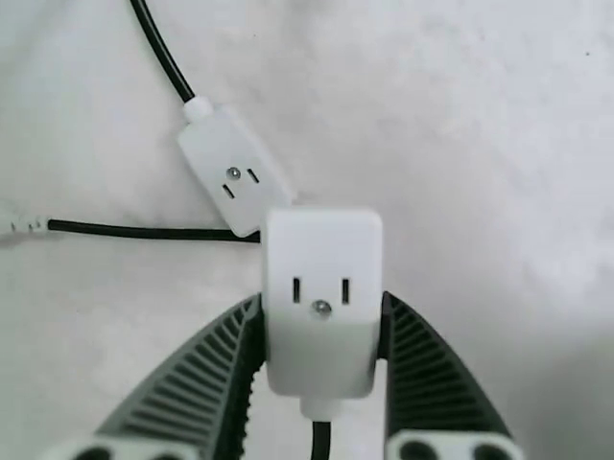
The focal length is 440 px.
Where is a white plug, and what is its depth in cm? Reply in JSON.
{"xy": [322, 251], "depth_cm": 11.0}
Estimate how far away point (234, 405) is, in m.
0.089
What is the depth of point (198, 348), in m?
0.103
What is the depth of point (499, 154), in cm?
16.8
